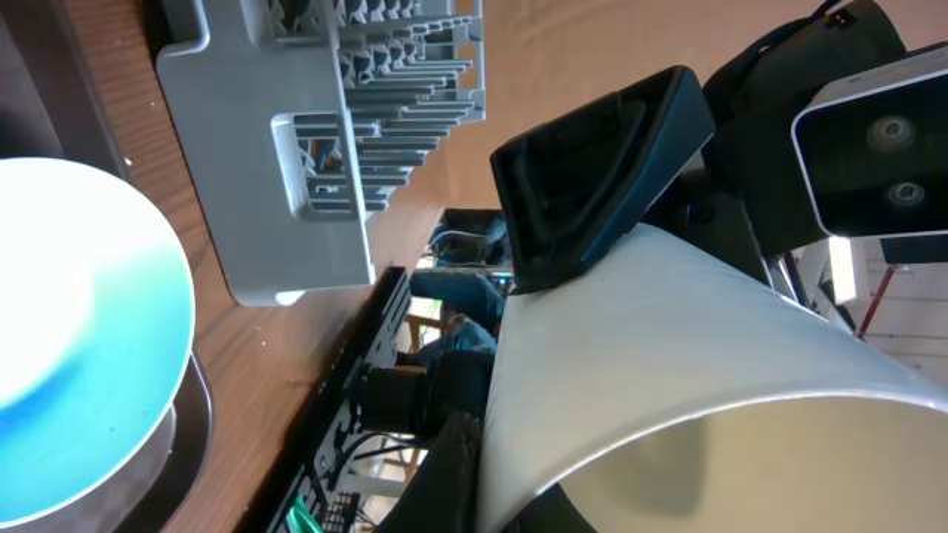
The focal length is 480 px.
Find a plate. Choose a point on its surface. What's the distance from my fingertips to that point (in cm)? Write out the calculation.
Where the fingertips would meet: pixel (472, 437), depth: about 9.5 cm
Plate: pixel (97, 289), depth: about 21.2 cm
Ahead = object depth - fingertip depth = 21.2 - 9.5 = 11.7 cm
Right of the fingertips: about -16.8 cm
Down from the fingertips: about -2.4 cm
Total distance = sqrt(ahead^2 + right^2 + down^2) = sqrt(11.7^2 + (-16.8)^2 + (-2.4)^2) = 20.6 cm
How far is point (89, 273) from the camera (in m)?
0.209
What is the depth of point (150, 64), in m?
0.252
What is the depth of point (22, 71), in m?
0.191
